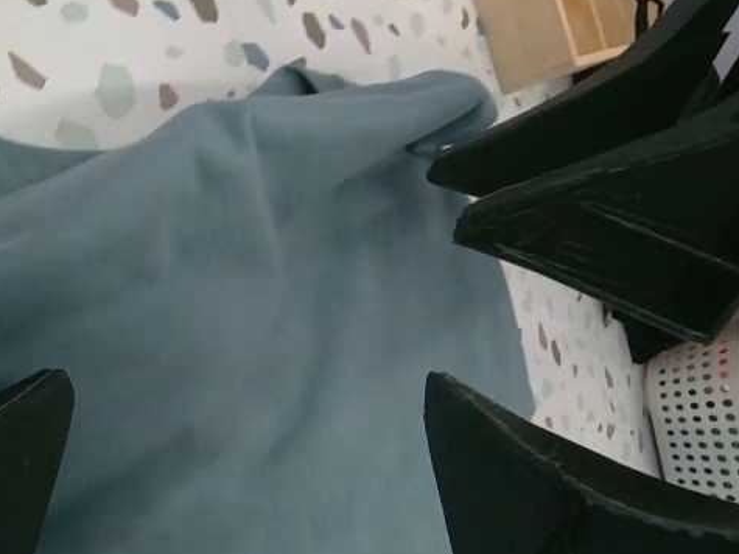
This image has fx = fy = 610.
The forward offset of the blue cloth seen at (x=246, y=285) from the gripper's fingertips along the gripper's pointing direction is 56 mm.
